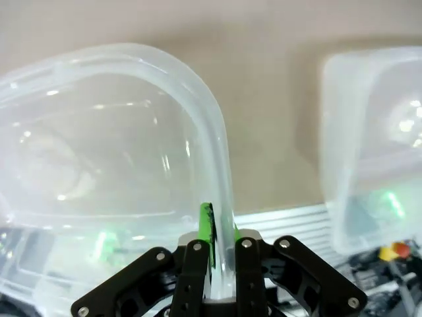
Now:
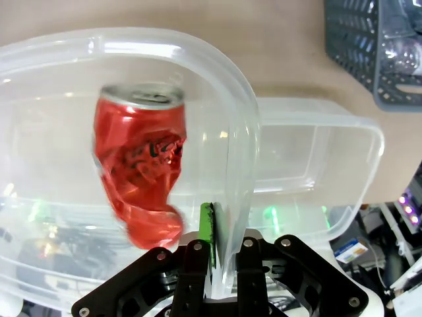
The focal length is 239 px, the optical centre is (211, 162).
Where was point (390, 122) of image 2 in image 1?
out of view
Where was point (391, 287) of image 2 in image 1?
out of view
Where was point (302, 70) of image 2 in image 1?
out of view
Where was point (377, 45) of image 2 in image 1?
out of view
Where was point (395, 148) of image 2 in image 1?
out of view
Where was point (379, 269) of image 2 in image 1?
out of view
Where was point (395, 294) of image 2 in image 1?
out of view
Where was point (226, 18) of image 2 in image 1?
out of view
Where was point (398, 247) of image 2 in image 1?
out of view
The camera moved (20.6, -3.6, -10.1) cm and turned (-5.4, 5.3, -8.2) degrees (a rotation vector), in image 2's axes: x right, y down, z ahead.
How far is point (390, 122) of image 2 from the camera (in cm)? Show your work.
Same point in image 1: out of view, so can't triangulate
Depth ≈ 31.8 cm
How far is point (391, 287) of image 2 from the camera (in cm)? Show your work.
Same point in image 1: out of view, so can't triangulate
Depth ≈ 110.6 cm
